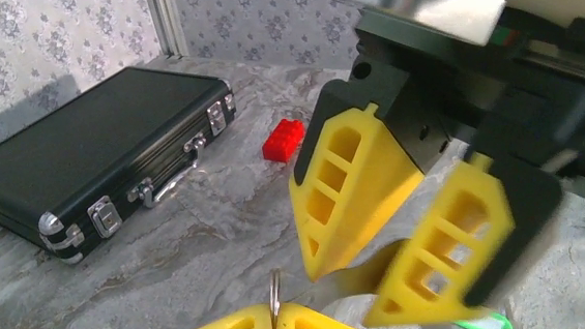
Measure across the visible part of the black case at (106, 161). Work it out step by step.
Real span ≈ 31.2 cm
Endpoints: (0, 225), (229, 88)
Apparent span = √((229 - 0)² + (225 - 88)²) = 267 px
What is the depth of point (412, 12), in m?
0.065
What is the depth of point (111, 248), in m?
0.424
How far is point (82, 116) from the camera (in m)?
0.516
